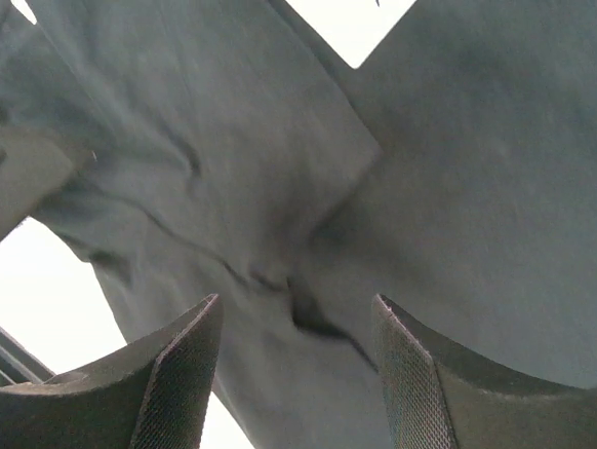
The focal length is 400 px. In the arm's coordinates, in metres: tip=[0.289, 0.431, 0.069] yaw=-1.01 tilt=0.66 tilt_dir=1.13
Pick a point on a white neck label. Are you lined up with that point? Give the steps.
White neck label: pixel (353, 26)
Going straight down, the gripper lands at: (338, 259)
Error right in the image ≈ 0.003 m
Error up in the image ≈ 0.099 m
Image right, in the arm's axes = (cos(yaw), sin(yaw)) = (cos(-1.01), sin(-1.01)) = (0.532, -0.847)
Image up, in the arm's axes = (-sin(yaw), cos(yaw)) = (0.847, 0.532)
Move = error right × image right + error up × image up = 0.003 × (0.532, -0.847) + 0.099 × (0.847, 0.532) = (0.085, 0.050) m
Target = tip + move = (0.289, 0.431) + (0.085, 0.050) = (0.374, 0.481) m
Distance to move = √(0.085² + 0.050²) = 0.099 m
Lined up (within 0.02 m)? 0.099 ≥ 0.02, so no
